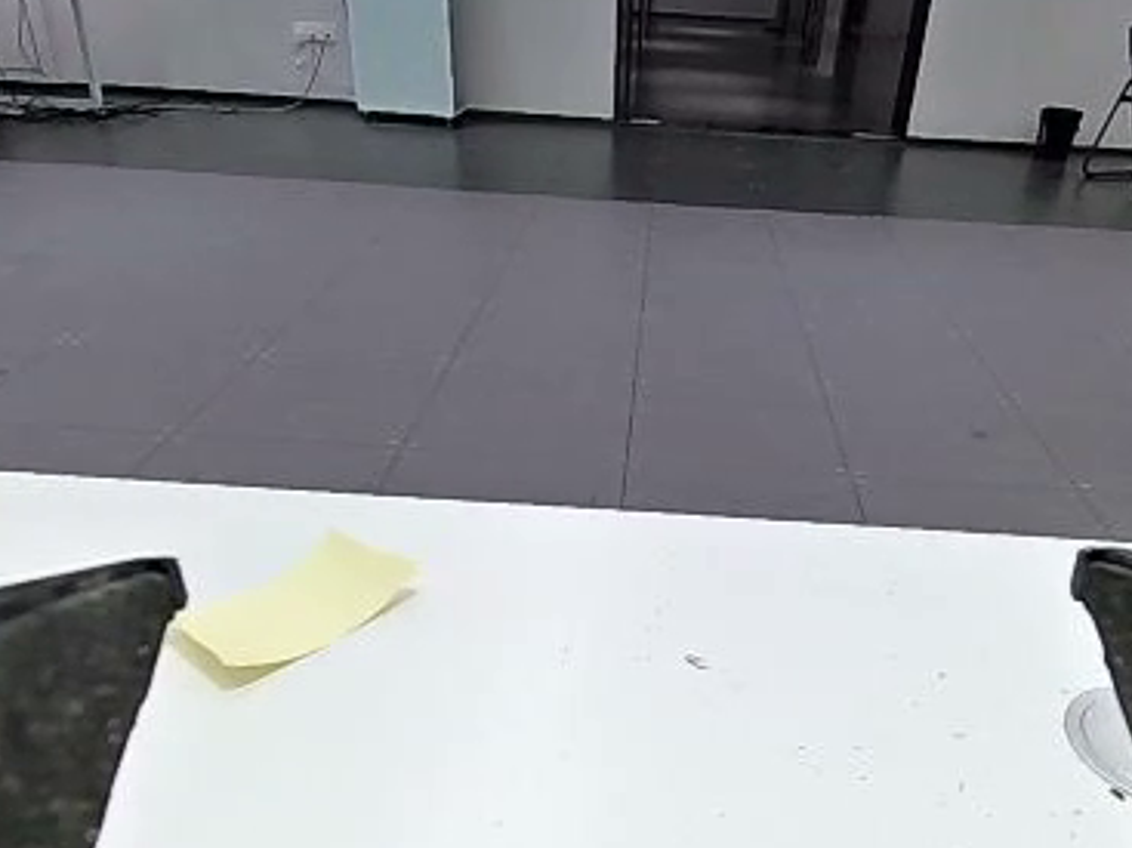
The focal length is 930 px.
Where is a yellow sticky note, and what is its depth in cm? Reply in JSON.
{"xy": [347, 581], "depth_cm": 39.2}
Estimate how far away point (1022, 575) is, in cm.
43.0
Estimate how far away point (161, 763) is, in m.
0.30
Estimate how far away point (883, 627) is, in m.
0.39
